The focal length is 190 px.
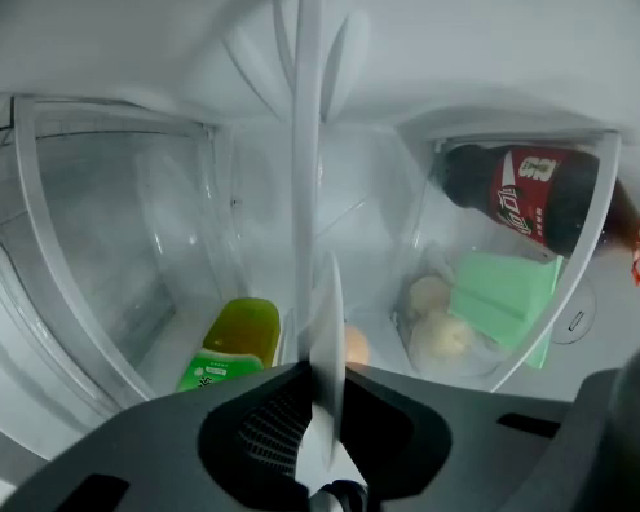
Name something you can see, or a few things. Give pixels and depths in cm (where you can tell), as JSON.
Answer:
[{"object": "egg", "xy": [357, 343], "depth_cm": 12.3}, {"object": "cola bottle", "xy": [520, 189]}, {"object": "plate", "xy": [327, 313]}]

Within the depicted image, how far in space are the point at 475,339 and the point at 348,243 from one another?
0.280 m

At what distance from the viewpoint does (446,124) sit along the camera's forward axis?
0.655 ft

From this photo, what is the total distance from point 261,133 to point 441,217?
355mm

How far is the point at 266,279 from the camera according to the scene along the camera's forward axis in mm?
402

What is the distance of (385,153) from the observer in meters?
0.294

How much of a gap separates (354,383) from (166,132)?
394mm

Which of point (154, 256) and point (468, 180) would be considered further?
point (154, 256)

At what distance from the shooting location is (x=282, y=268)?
0.391 metres

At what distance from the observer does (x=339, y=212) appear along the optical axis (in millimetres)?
342

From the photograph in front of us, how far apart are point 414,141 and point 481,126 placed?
0.129 meters

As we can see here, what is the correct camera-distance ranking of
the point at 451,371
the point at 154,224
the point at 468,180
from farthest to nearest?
the point at 154,224, the point at 451,371, the point at 468,180

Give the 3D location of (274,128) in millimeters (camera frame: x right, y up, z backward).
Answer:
(-72, 203, -277)

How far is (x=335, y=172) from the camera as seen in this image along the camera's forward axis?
1.021 ft

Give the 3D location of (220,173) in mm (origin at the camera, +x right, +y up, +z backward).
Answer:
(-173, 145, -308)

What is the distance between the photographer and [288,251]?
37.7cm

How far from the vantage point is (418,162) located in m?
0.297

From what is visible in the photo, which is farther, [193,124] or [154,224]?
[154,224]
